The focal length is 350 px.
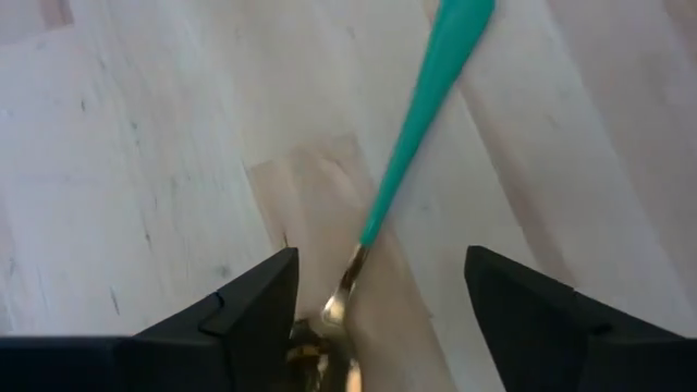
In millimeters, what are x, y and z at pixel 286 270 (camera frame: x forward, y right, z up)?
(91, -17, -18)

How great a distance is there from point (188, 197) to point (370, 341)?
0.084m

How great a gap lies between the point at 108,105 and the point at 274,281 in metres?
0.107

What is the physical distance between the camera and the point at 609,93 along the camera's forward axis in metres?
0.136

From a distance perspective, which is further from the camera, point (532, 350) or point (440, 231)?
point (440, 231)

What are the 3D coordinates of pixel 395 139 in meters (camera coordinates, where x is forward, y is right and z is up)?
(0.133, 0.017, 0.022)

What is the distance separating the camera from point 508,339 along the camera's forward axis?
8.2 cm

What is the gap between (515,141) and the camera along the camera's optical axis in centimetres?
13.3

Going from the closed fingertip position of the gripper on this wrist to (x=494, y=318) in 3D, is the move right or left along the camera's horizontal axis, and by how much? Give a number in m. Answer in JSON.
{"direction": "right", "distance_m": 0.026}

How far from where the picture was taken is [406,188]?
0.131 metres

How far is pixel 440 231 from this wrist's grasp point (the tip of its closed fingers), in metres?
0.031

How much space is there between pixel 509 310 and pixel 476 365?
5.5cm

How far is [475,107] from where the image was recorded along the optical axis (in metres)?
0.135

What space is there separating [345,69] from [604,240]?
116 millimetres

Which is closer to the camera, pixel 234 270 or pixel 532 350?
pixel 532 350

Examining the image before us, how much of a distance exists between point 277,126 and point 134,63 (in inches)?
2.44

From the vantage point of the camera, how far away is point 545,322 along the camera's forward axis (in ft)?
0.224

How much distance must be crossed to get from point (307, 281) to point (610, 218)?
114mm

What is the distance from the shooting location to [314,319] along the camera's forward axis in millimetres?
125

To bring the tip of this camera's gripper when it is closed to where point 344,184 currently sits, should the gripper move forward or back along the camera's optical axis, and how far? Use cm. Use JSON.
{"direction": "forward", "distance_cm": 2.1}

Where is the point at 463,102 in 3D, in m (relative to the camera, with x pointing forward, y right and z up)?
(0.135, 0.043, 0.037)

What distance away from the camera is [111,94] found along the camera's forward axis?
13.5cm

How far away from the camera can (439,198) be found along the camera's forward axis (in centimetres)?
13.1

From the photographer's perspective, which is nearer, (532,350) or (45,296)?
(532,350)

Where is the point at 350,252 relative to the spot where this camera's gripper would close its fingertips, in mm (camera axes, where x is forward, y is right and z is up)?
(19, -11, 0)
